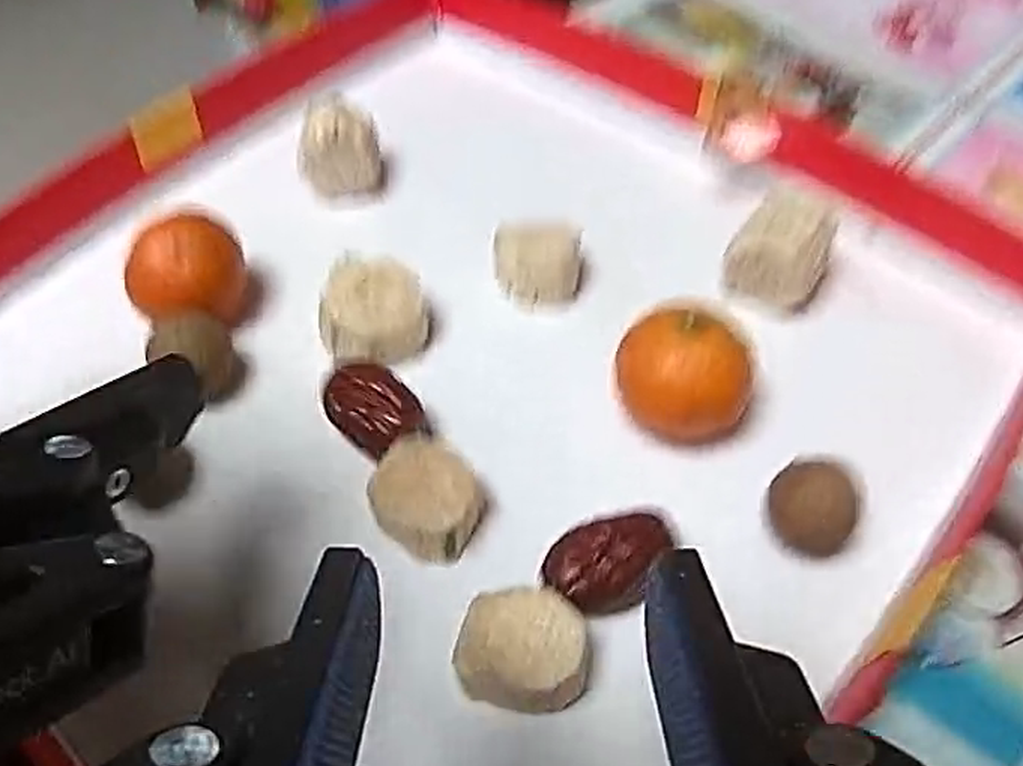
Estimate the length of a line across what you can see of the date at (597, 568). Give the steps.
True span ≈ 2.3 cm
Endpoints: (573, 604), (637, 509)
Span in the image = √((637 − 573)² + (604 − 509)²) = 115 px
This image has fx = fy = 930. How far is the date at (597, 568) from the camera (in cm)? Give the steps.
Depth = focal length × true span ÷ span in the image = 930 × 2.3 ÷ 115 = 18.6 cm
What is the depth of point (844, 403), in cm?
21.8
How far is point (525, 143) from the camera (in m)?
0.296
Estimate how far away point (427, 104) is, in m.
0.315
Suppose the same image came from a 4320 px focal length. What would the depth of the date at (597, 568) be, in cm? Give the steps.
Depth = focal length × true span ÷ span in the image = 4320 × 2.3 ÷ 115 = 86.4 cm
